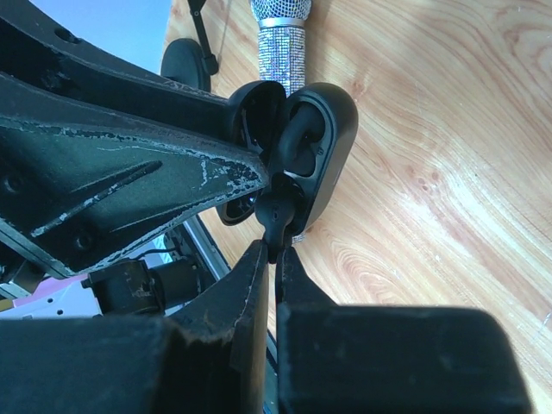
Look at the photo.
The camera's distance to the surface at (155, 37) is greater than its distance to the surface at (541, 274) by 33 centimetres.
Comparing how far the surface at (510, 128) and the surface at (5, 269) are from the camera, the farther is the surface at (510, 128).
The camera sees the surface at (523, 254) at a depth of 22 centimetres.
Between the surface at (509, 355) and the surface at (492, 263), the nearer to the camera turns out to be the surface at (509, 355).
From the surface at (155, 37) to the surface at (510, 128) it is 50 centimetres.
